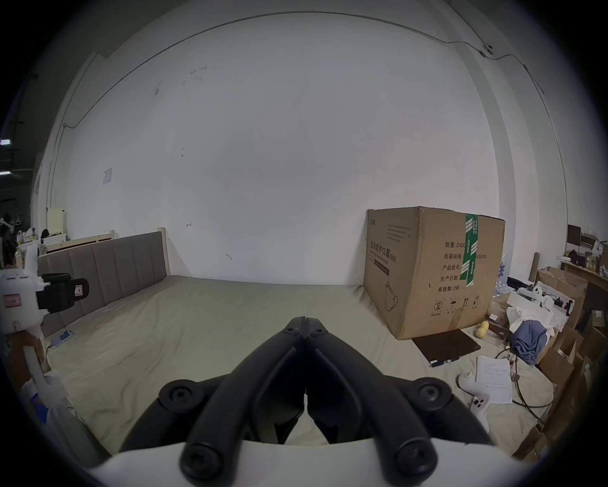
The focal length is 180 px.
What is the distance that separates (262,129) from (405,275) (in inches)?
46.40

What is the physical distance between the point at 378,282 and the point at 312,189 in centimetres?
66.9

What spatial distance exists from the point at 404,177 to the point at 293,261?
939 millimetres

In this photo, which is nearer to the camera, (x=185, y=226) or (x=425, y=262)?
(x=425, y=262)

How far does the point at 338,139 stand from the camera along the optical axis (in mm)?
1027

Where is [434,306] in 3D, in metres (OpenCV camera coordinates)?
(0.488, 0.231, 0.529)

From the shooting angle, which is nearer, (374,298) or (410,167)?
(374,298)

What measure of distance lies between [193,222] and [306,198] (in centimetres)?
82.7

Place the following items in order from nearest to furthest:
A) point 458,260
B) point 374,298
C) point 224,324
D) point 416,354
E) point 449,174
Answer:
point 416,354 < point 458,260 < point 224,324 < point 374,298 < point 449,174

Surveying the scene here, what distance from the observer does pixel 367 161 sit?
1.041 m

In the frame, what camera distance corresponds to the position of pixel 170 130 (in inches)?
40.67

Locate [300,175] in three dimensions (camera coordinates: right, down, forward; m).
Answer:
(-0.021, -0.428, 1.079)

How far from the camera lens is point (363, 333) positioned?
0.631 metres

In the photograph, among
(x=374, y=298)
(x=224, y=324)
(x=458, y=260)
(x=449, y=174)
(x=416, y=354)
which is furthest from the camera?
(x=449, y=174)

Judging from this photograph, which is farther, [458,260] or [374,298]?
[374,298]

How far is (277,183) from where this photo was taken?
1.093 m

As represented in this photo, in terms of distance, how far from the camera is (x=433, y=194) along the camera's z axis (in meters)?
1.041

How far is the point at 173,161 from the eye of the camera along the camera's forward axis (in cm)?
108.0

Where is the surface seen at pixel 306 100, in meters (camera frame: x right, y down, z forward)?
(0.019, -0.989, 0.987)

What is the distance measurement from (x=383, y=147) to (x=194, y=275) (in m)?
1.638

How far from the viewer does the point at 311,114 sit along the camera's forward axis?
1.005m

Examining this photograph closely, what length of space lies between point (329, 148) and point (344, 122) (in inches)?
9.05

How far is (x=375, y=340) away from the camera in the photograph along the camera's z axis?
57.7cm
